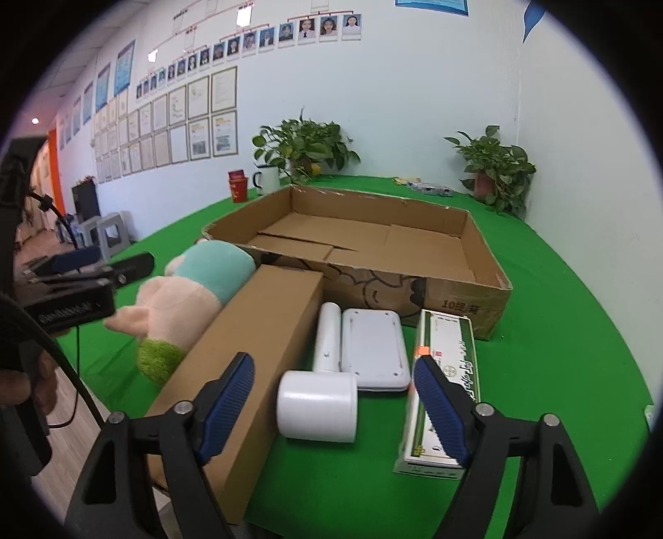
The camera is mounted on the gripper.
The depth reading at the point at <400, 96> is 1.028 m.
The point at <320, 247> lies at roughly 0.471 m from the camera.
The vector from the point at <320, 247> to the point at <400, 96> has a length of 1.126 m.
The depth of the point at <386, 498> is 0.138 m.
